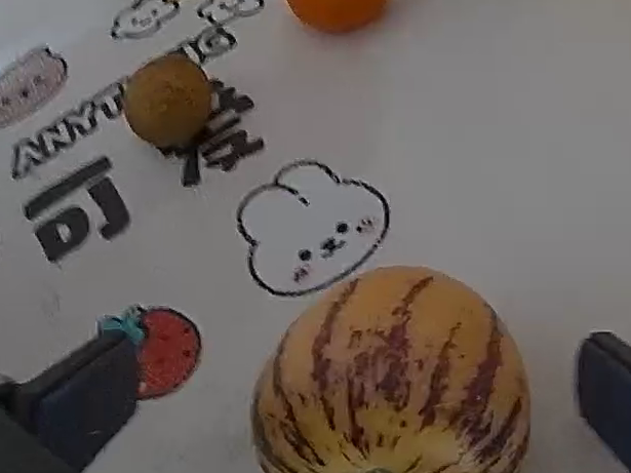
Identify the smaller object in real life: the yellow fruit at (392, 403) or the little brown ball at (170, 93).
little brown ball
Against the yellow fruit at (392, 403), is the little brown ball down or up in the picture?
up
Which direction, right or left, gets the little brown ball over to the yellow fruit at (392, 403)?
right
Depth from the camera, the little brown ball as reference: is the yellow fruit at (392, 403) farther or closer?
closer
